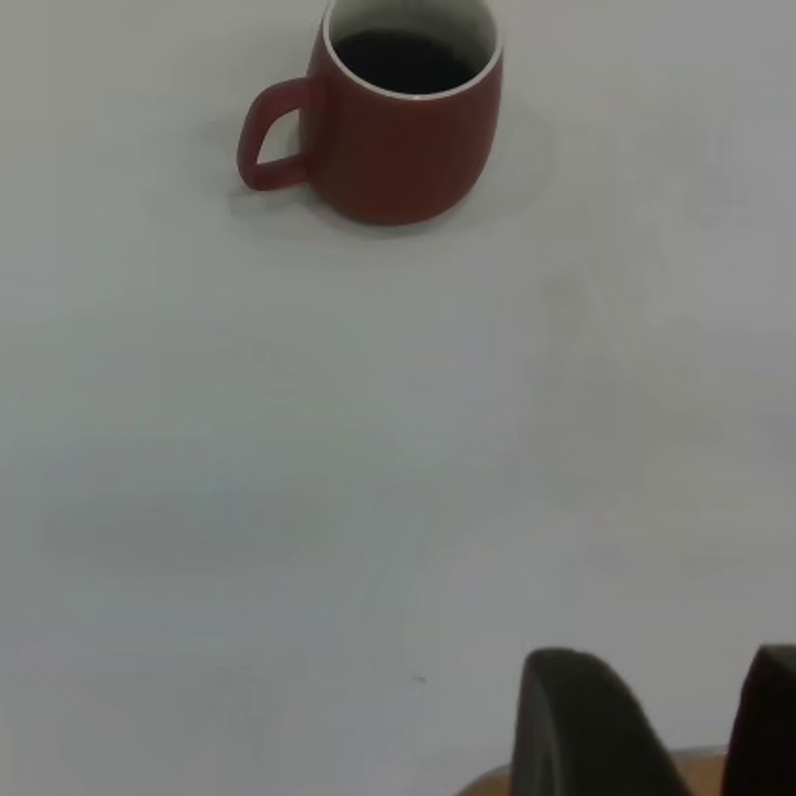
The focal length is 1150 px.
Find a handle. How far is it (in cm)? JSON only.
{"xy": [280, 99], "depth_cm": 51.9}
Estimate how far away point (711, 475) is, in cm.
50.8
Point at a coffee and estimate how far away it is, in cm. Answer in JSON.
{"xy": [398, 61], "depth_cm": 53.9}
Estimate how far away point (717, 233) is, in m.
0.564
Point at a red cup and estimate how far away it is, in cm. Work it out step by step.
Location: (386, 155)
Opposite edges: (248, 112), (498, 112)
Size in pixels = 498 − 248 = 250 px
Physical size ≈ 11.1 cm
Depth = focal length × physical size / size in pixels = 1150 × 11.1 / 250 = 51.1 cm
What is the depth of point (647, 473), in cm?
50.9
